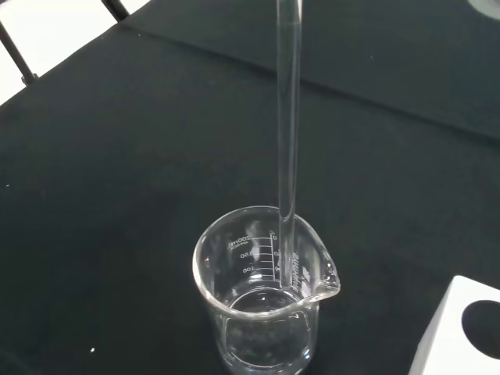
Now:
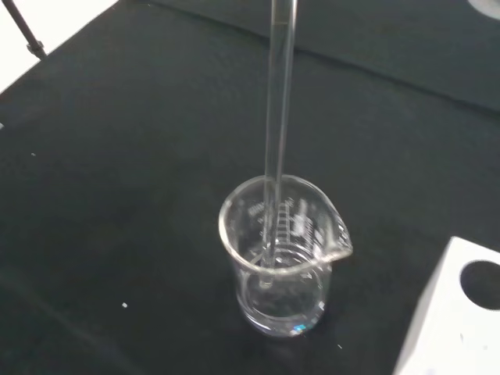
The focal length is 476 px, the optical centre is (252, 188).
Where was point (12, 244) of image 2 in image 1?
out of view
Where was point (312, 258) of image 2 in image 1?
[300, 296]
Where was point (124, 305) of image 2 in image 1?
[93, 351]
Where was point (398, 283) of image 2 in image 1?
[394, 324]
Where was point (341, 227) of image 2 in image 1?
[328, 264]
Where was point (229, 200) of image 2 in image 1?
[205, 235]
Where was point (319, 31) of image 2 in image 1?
[308, 59]
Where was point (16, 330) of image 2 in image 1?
out of view
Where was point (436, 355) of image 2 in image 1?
out of view
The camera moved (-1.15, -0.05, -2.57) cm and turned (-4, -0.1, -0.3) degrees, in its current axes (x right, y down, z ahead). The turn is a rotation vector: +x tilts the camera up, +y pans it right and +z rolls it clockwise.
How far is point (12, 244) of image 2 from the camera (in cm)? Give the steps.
Match in image 1: out of view, so can't triangulate
Estimated depth: about 39.3 cm
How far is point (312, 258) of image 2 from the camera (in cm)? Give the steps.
Match in image 1: (300, 296)
Lens distortion: small
Corrected for the turn = (300, 296) rotated by (4, 0.1, 0.3) degrees = (300, 262)
Parallax in x = 300 - 312 = -12 px
Pixels from centre = 300 - 252 = 48 px
Depth = (focal length * move right - pixels from centre * move ahead) / parallax = (476 * (-1.15) - 48 * (-2.57)) / (-12) = (-547.4 - (-123.36)) / (-12) = -424.04 / (-12) = 35.3 cm
